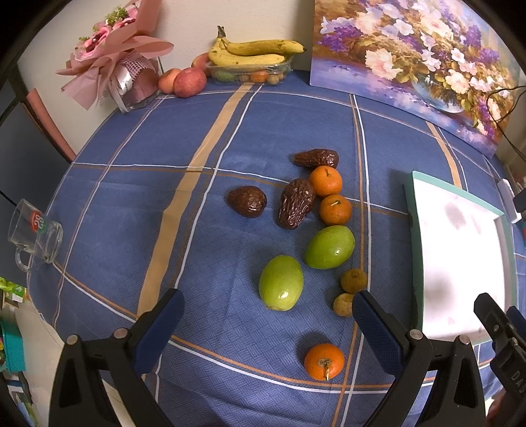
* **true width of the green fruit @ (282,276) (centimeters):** 4
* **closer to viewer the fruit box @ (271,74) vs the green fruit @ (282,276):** green fruit
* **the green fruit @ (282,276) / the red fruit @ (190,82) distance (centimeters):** 42
